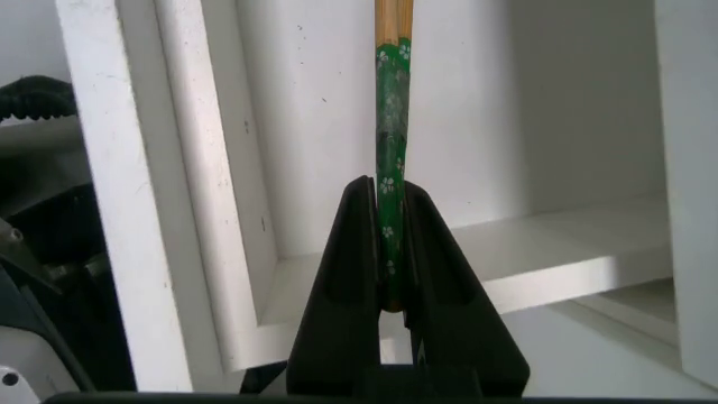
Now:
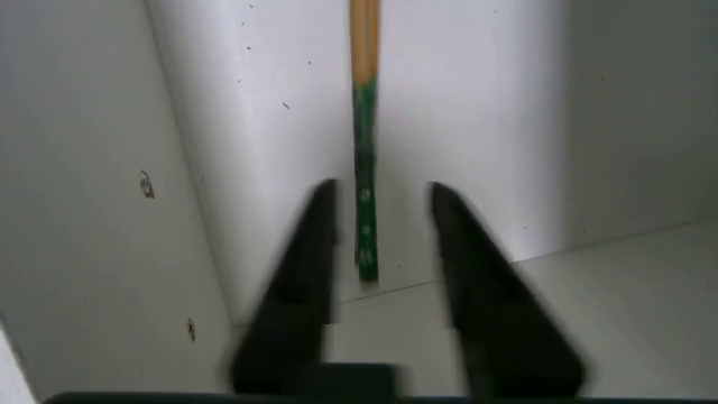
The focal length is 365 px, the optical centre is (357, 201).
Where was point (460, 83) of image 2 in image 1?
[443, 91]
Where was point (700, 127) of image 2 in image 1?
[621, 124]
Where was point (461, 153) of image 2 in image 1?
[446, 139]
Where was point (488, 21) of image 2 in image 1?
[460, 51]
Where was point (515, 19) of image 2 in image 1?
[478, 49]
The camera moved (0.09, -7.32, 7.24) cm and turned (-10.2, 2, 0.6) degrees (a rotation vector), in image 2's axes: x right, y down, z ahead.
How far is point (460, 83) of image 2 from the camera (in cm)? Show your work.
Same point in image 1: (443, 91)
Lens distortion: small
Corrected for the turn = (443, 91) rotated by (10.2, -2, -0.6) degrees = (434, 16)
Parallax in y = 16 − 83 = -67 px
Pixels from centre = 16 − 201 = -185 px
Depth = (focal length × move down − pixels from centre × move ahead) / parallax = (365 × (-7.32) − (-185) × 7.24) / (-67) = (-2671.8 − (-1339.4)) / (-67) = -1332.4 / (-67) = 19.9 cm
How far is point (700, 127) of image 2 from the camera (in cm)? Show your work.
Same point in image 1: (621, 124)
Lens distortion: small
Corrected for the turn = (621, 124) rotated by (10.2, -2, -0.6) degrees = (615, 53)
Parallax in x = 615 − 700 = -85 px
Pixels from centre = 615 − 357 = 258 px
Depth = (focal length × move right − pixels from centre × move ahead) / parallax = (365 × 0.09 − 258 × 7.24) / (-85) = (32.85 − 1867.92) / (-85) = -1835.07 / (-85) = 21.6 cm
